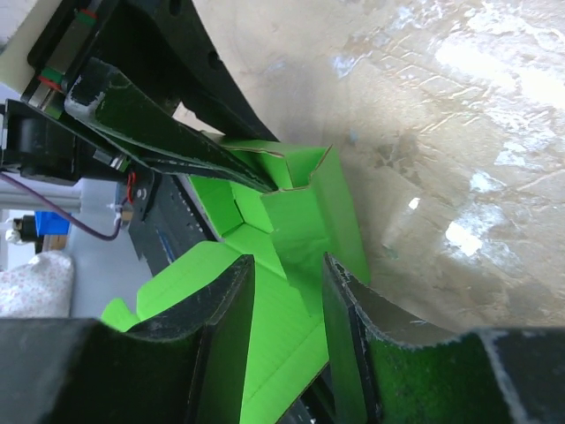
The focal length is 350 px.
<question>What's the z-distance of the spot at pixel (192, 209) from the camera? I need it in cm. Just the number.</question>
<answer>35.1</answer>
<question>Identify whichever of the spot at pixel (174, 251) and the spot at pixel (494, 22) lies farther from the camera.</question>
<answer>spot at pixel (174, 251)</answer>
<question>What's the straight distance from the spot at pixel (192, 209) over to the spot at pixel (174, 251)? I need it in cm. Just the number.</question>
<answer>5.4</answer>
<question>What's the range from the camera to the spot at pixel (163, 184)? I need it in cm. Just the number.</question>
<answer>40.5</answer>
